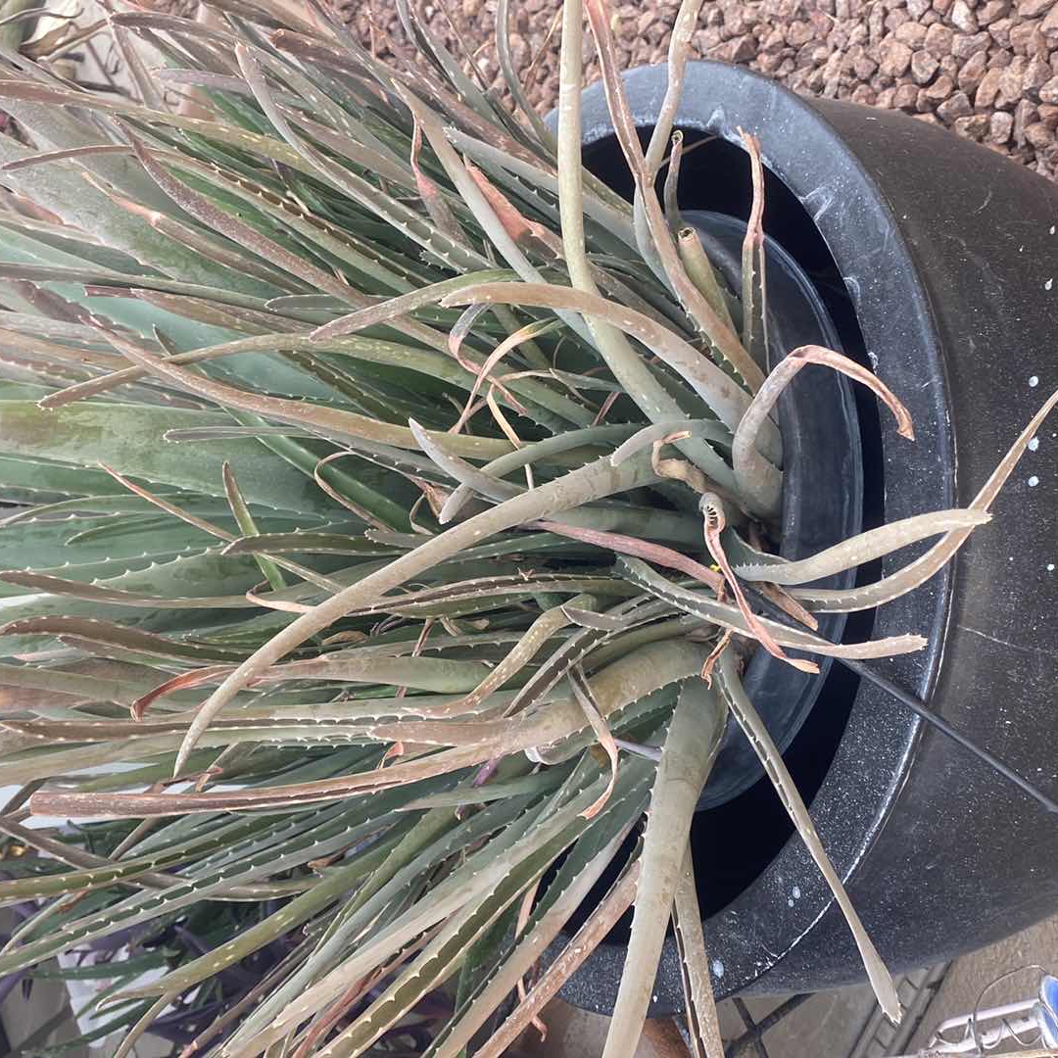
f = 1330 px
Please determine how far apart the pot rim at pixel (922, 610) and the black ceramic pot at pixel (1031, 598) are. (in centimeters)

5.8

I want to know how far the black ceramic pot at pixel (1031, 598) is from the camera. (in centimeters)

65.3

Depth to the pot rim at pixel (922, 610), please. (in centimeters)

64.1

